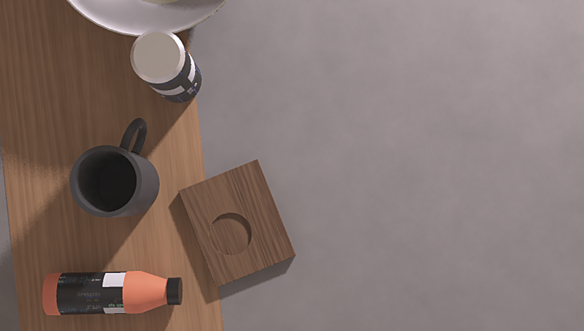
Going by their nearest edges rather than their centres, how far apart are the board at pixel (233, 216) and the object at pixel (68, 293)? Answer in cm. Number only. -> 3
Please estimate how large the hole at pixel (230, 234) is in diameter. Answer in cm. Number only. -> 5
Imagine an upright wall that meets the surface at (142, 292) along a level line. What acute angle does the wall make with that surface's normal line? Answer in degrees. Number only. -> 20
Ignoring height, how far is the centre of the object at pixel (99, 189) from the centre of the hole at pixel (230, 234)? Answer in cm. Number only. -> 13
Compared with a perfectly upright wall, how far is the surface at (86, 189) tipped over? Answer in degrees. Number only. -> 0
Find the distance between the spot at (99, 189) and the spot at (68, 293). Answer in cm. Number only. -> 12
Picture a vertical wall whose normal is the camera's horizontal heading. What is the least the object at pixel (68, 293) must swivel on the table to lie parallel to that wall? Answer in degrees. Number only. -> 1
